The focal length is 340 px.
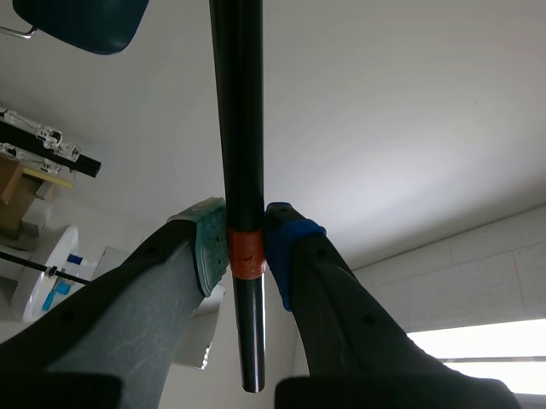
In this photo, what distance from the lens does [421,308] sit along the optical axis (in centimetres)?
175.6

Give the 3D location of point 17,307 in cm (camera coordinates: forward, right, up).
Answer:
(173.5, -137.6, -55.3)

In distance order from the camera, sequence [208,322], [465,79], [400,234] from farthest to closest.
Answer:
[208,322] → [400,234] → [465,79]

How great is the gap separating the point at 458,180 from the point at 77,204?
2.40 m

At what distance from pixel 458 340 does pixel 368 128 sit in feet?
3.42

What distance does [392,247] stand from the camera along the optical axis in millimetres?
2036

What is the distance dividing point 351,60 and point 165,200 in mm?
1486

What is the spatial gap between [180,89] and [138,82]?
0.17 meters

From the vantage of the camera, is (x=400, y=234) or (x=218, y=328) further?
(x=218, y=328)

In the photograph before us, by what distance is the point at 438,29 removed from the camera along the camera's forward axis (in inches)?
36.19

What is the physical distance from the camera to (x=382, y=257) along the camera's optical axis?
217.4 centimetres

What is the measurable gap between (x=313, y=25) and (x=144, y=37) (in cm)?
58.2

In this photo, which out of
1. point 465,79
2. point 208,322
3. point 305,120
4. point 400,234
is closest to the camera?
point 465,79

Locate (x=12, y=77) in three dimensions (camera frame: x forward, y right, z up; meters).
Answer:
(1.413, -1.142, 0.539)

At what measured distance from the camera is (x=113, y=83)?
1.34 metres

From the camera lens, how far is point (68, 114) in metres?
1.56

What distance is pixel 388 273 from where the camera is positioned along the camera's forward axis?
2.10 metres

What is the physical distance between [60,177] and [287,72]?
1.72 m

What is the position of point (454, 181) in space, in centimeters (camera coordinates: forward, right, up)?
(142.2, 75.3, 9.2)

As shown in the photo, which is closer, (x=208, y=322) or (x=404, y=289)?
(x=404, y=289)

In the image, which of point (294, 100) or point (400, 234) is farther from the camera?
point (400, 234)

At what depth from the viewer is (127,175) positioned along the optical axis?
193.5 cm

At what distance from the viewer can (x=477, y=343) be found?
140.8cm
